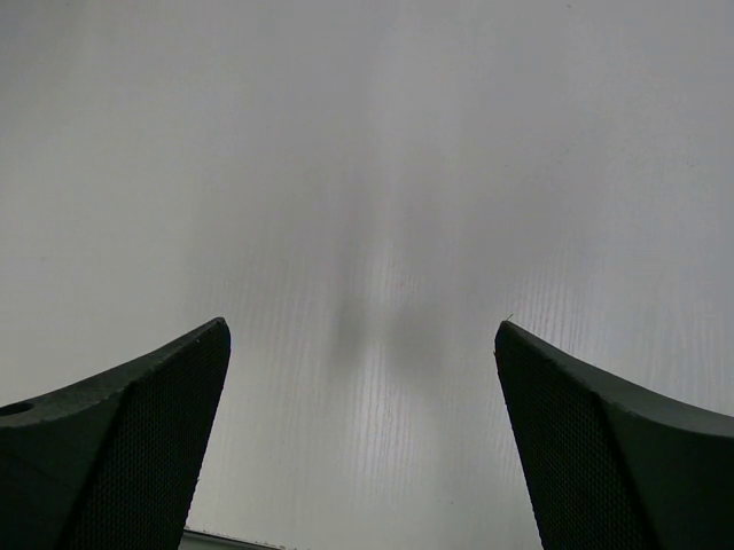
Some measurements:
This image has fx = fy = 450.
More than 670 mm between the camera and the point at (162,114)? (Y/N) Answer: N.
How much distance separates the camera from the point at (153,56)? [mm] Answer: 313 mm.
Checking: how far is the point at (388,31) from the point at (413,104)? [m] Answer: 0.053 m.
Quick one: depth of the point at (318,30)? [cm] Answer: 29.6 cm.
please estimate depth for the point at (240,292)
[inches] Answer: 11.6 in.
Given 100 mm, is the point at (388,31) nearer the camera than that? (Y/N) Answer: N.
